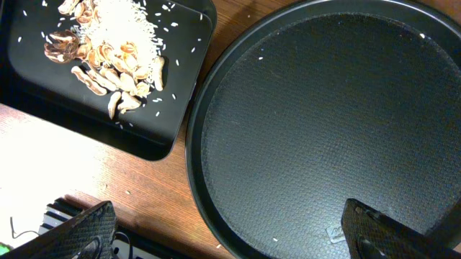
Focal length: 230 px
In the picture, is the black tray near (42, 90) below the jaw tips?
No.

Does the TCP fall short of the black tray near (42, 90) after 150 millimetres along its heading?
Yes.

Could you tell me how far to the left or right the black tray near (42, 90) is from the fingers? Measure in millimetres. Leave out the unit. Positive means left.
+245

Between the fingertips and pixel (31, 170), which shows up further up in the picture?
Pixel (31, 170).

